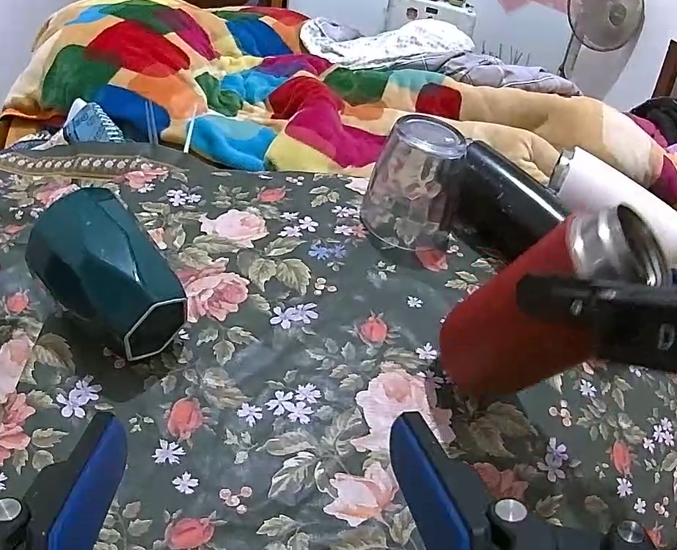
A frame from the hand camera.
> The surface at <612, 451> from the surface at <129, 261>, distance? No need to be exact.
It comes to 32 centimeters.
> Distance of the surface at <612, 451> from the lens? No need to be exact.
Its depth is about 24 centimeters.
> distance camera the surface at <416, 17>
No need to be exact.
About 164 centimeters from the camera.
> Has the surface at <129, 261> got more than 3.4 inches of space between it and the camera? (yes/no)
Yes.
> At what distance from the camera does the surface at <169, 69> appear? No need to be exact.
About 63 centimeters from the camera.
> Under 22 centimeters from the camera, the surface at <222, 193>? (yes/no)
No.
